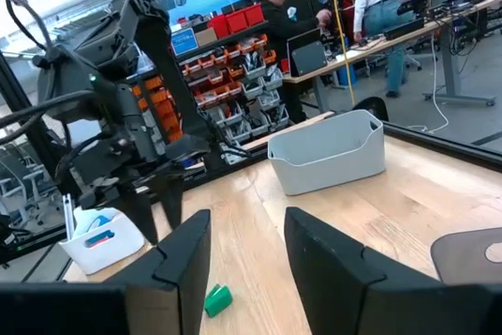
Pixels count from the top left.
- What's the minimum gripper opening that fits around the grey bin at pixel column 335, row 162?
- That'd be about 0.180 m.
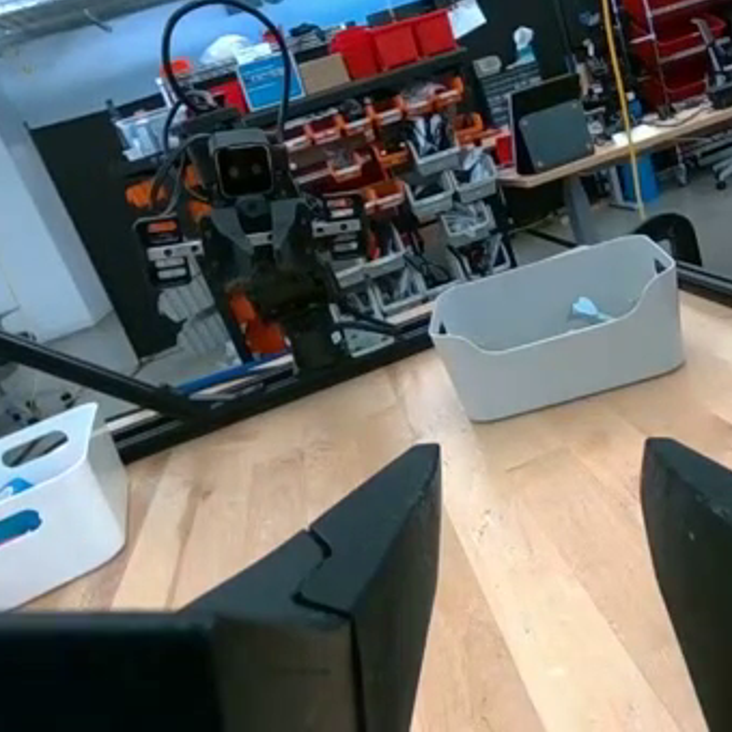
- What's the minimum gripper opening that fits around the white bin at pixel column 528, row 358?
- That'd be about 0.181 m.
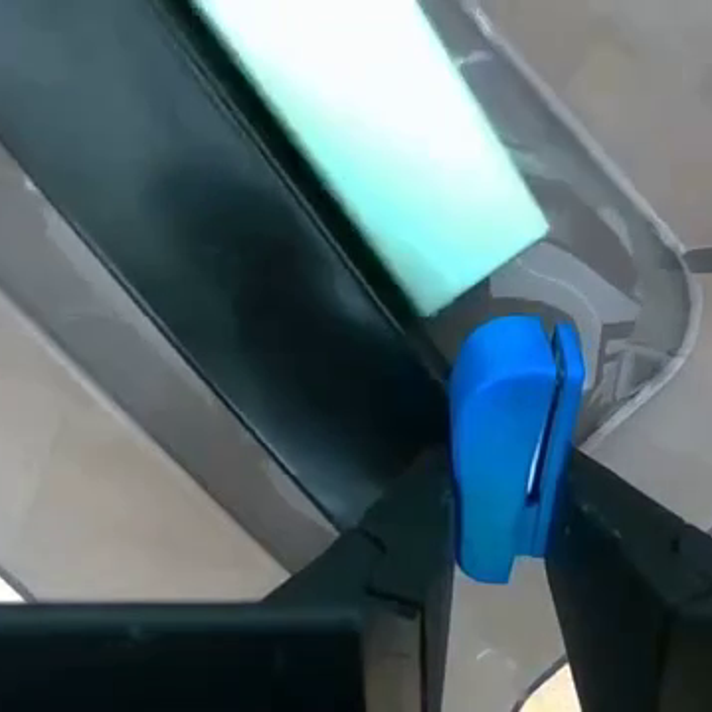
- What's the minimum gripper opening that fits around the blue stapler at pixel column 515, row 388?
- That'd be about 0.017 m.
